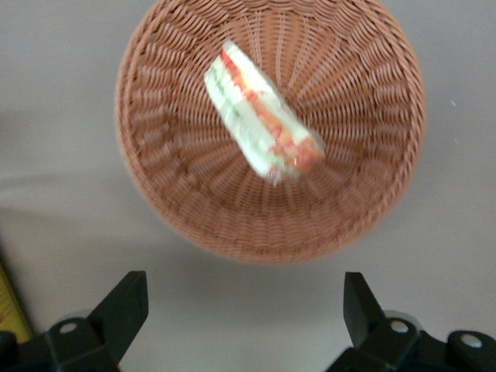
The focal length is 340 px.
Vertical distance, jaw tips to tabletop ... 9 in
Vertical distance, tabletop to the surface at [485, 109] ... 0 in
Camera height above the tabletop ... 14 in
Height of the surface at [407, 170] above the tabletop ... 2 in
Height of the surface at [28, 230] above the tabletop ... 0 in
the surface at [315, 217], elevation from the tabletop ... 1 in
